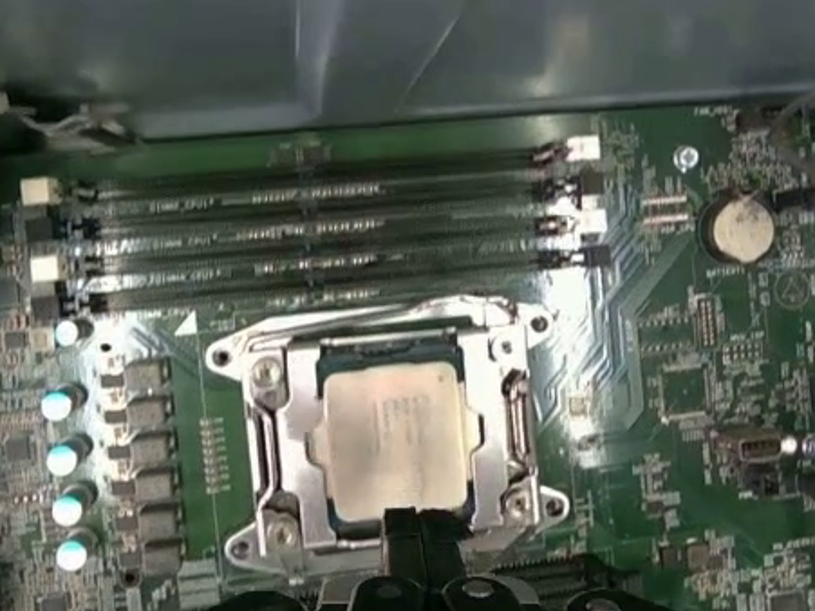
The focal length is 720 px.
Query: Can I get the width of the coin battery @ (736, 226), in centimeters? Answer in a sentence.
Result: Side to side, the width of the coin battery @ (736, 226) is about 2.4 centimeters.
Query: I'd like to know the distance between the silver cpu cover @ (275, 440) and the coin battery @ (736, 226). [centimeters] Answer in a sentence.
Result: distance from the silver cpu cover @ (275, 440) to the coin battery @ (736, 226) is roughly 15.2 centimeters
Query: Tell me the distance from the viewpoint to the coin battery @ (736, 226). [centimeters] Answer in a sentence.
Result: From the lens, the coin battery @ (736, 226) is about 21.8 centimeters away.
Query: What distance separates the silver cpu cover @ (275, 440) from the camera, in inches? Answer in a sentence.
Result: Measured from the camera, the silver cpu cover @ (275, 440) is 8.0 inches away.
